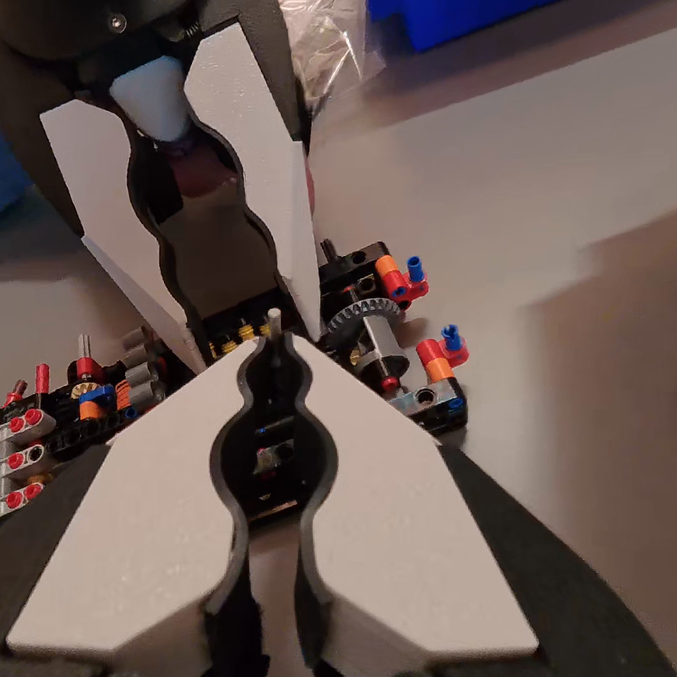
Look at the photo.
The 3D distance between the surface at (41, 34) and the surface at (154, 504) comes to 16.5 cm.
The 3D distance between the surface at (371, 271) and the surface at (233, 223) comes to 10.8 cm.
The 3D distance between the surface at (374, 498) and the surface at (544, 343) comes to 13.9 cm.
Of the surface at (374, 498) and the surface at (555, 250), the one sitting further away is the surface at (555, 250).
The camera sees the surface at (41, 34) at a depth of 17.1 cm.
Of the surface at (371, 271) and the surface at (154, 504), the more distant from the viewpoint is the surface at (371, 271).
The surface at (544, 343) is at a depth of 20.4 cm.
